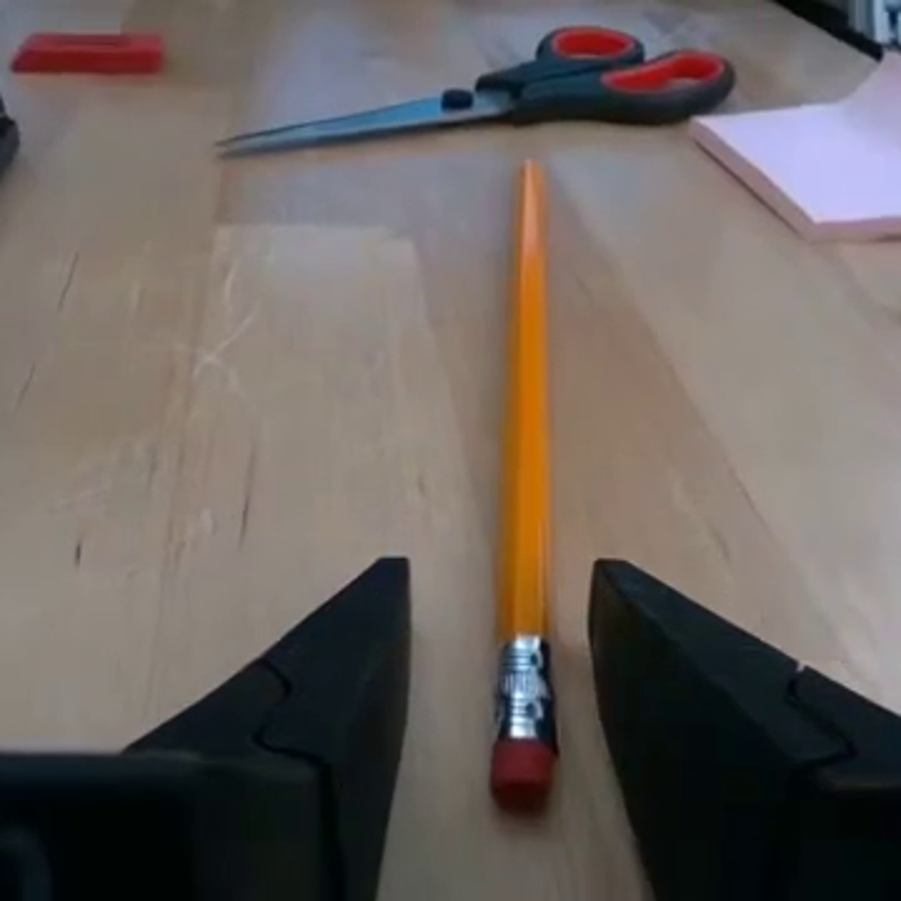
claw alignment to the long orange pencil:
Right 0.5 cm / down 0.9 cm.
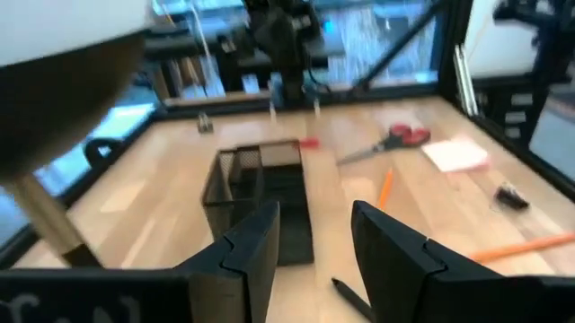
claw alignment to the orange pencil at (545, 242):
Right 26.9 cm / down 13.3 cm.
